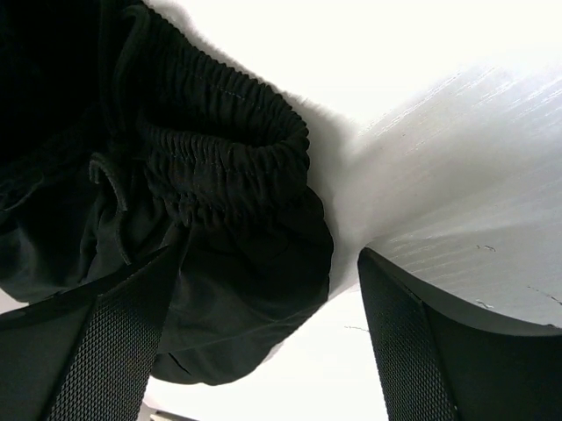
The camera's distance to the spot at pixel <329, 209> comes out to 146 mm.
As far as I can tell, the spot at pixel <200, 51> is 128 mm from the camera.
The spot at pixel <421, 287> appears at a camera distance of 100 mm.
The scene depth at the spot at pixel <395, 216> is 130 mm.
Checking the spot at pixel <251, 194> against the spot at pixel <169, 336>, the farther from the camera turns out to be the spot at pixel <169, 336>.
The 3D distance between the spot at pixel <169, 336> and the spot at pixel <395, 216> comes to 138 mm.
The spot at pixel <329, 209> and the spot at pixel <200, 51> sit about 80 mm from each other.
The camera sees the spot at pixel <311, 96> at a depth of 121 mm.
